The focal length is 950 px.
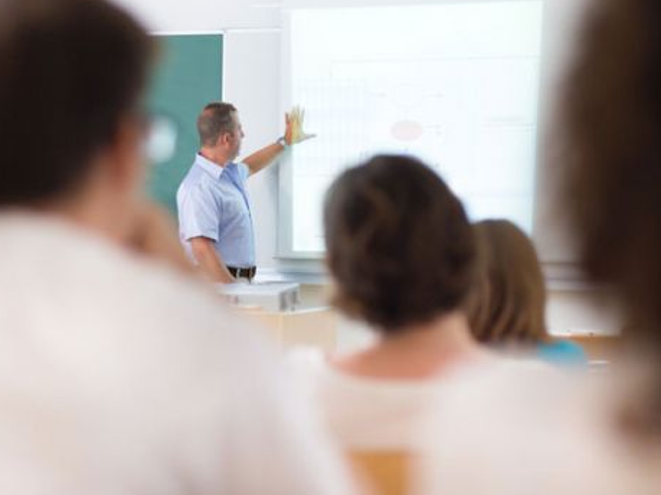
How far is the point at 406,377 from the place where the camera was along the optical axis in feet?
5.02

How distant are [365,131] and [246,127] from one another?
0.68 m

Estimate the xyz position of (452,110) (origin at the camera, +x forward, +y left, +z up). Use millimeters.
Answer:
(4861, -631, 709)

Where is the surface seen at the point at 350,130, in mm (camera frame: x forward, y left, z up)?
(4996, -107, 621)

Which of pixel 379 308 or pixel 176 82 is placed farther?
pixel 176 82

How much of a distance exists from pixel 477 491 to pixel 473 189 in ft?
13.9

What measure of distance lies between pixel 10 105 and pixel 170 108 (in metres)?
4.47

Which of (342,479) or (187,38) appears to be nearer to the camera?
(342,479)

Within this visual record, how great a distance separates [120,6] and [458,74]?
4.06m

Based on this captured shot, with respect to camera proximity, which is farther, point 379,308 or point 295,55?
point 295,55

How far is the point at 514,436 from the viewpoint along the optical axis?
2.27ft

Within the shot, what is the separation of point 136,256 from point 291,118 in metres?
4.17

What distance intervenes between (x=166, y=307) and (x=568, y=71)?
0.40 meters

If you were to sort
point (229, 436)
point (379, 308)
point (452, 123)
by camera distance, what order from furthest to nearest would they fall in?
point (452, 123) → point (379, 308) → point (229, 436)

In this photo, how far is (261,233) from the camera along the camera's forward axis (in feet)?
17.2

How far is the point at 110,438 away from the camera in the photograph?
82 cm

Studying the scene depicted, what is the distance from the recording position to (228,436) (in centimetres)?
81

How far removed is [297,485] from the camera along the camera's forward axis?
0.85m

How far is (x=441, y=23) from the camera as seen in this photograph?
4.82 metres

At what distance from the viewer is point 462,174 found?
4896 mm

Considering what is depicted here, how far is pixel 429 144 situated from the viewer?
4935 millimetres

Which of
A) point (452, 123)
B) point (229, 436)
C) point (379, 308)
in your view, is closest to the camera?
point (229, 436)

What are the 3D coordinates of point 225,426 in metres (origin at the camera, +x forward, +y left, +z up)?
(0.81, 0.09, -0.15)
